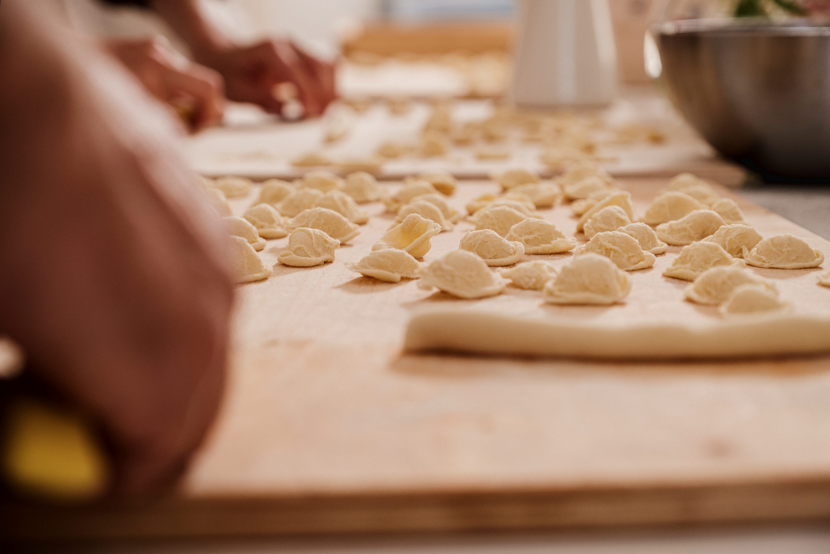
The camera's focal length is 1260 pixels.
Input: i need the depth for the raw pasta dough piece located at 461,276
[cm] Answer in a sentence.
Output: In camera coordinates, the raw pasta dough piece located at 461,276 has a depth of 34.7cm.
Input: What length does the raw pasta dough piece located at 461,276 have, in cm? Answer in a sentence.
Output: The object referred to as the raw pasta dough piece located at 461,276 is roughly 2.5cm long.
